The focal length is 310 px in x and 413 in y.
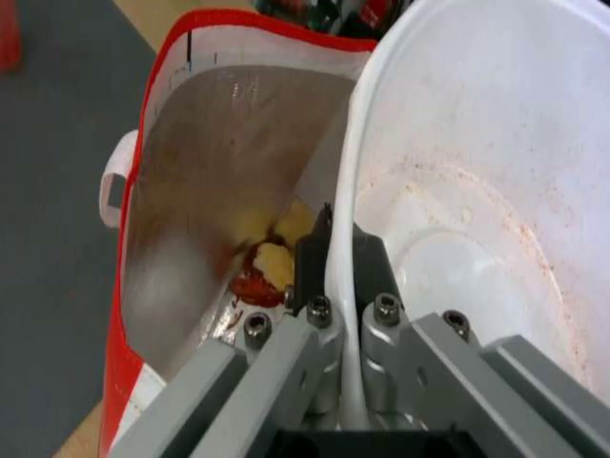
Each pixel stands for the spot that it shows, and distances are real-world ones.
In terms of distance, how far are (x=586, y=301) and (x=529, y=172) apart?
0.069 m

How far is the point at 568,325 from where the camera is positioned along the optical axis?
194 mm

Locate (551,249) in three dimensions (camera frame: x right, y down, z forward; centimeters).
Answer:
(16.0, 1.0, 20.0)

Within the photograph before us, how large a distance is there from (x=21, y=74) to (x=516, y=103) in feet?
1.780

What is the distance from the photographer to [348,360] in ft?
0.318

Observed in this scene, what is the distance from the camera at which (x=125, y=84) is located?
45.8cm

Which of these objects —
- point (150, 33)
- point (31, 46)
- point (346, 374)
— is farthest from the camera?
point (150, 33)

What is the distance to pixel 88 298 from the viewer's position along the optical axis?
34.2 cm

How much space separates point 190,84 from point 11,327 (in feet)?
0.925

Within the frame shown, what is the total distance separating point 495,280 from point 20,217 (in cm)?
46.2

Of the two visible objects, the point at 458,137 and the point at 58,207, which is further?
the point at 58,207

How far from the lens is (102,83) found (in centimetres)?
44.0

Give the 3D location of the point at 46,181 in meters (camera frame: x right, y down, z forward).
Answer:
(-0.309, -0.042, 0.362)

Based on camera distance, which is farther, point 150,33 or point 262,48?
point 150,33

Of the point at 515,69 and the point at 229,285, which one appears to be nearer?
the point at 515,69

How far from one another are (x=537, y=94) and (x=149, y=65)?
1.691ft

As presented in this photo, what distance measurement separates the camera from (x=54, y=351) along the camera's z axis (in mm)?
312

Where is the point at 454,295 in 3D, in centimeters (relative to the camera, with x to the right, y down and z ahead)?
(9.1, 3.1, 18.9)

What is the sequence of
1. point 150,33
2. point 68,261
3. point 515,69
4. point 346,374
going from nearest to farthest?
point 346,374 → point 515,69 → point 68,261 → point 150,33

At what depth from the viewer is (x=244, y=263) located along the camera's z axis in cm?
41.7

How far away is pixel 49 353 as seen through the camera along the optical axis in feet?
1.014

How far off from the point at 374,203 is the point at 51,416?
1.116ft

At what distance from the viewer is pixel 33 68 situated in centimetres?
40.4
